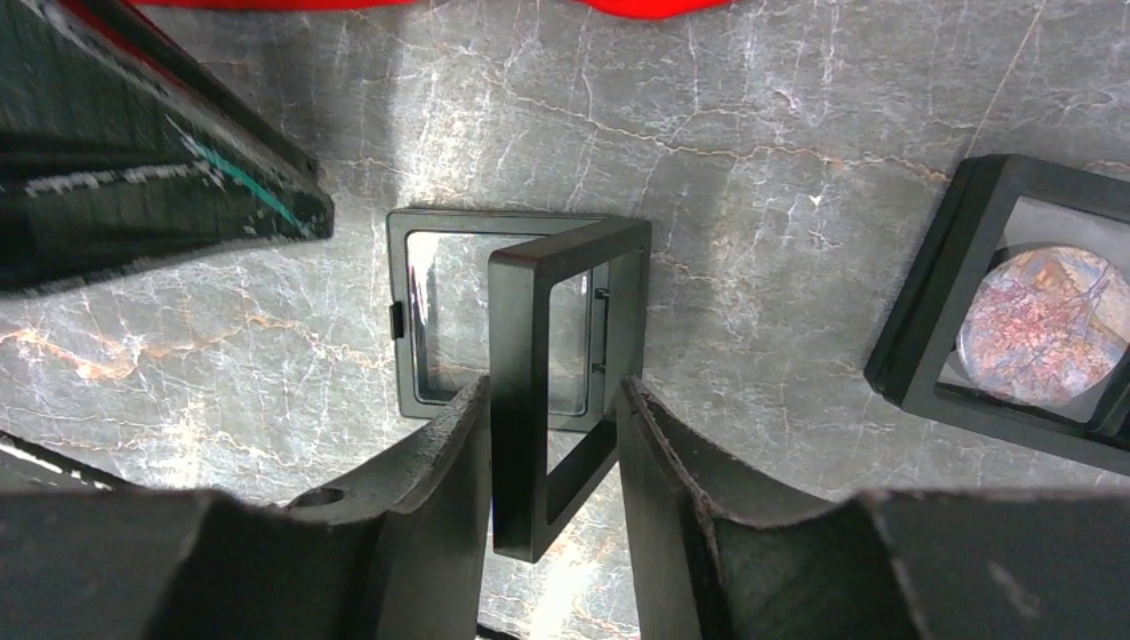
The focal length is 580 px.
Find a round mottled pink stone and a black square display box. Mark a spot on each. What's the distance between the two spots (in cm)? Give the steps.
Round mottled pink stone: at (1045, 330), depth ≈ 15.2 cm
Black square display box: at (1073, 427), depth ≈ 15.7 cm
Difference across the image ≈ 2.9 cm
Depth difference = 15.7 − 15.2 = 0.5 cm
Total distance = √(difference across the image² + depth difference²) = √(2.9² + 0.5²) = 2.9 cm
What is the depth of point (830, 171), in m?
0.162
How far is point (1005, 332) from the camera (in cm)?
15.3
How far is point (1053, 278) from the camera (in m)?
0.149
